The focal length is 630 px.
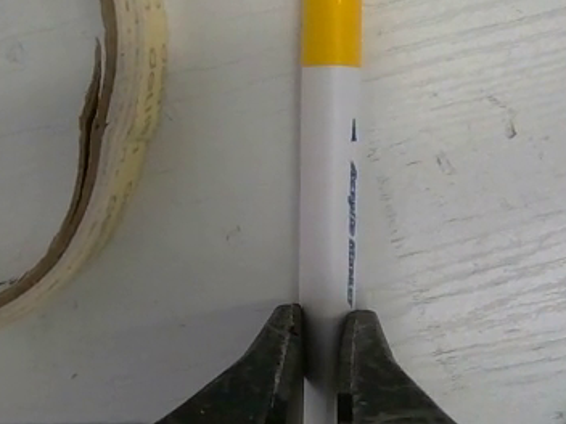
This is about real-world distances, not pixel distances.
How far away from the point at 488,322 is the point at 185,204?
3.03 inches

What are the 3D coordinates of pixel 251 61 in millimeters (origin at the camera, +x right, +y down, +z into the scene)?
(-6, -33, 142)

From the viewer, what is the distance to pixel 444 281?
5.80 inches

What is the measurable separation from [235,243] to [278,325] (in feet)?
0.081

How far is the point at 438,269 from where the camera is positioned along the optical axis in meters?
0.147

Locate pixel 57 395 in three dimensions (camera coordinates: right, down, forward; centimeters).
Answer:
(-5.4, 4.5, 15.7)

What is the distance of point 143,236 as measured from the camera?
149 millimetres

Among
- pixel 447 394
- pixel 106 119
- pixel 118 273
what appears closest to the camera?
pixel 447 394

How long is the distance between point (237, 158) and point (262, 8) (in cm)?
3.3

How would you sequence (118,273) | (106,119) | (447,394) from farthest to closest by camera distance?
1. (118,273)
2. (106,119)
3. (447,394)

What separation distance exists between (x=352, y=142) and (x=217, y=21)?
0.039 meters

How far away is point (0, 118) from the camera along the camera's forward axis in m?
0.147

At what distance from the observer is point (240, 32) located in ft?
0.463

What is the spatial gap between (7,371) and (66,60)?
0.075 metres

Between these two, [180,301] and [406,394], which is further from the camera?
[180,301]

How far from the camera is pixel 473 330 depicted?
14.9cm

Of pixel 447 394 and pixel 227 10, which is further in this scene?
pixel 227 10

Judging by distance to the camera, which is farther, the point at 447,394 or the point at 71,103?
the point at 71,103

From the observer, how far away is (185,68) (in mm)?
143

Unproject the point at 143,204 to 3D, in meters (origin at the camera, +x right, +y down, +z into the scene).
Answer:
(-0.031, -0.001, 0.148)

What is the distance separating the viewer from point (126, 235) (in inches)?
5.89

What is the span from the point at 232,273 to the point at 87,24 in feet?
0.205

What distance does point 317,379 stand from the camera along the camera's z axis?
14.4cm
